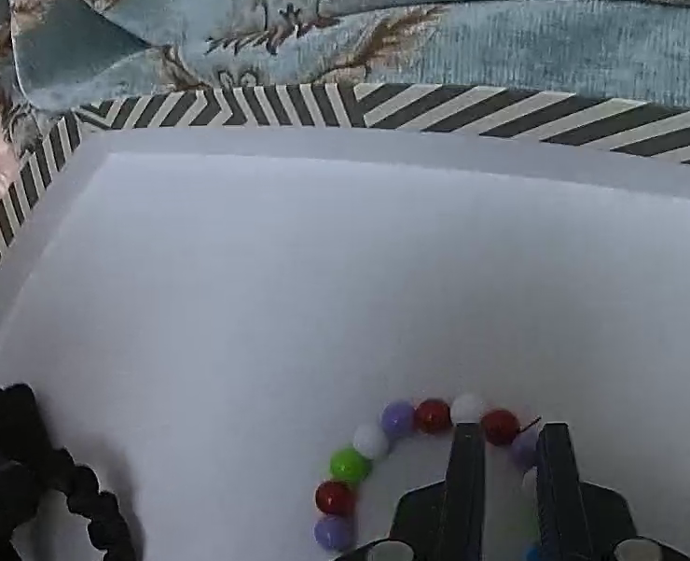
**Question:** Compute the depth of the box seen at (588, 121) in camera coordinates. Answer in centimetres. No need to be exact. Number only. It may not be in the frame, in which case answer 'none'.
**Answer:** 15

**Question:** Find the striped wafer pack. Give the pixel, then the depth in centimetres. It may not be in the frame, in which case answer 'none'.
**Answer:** none

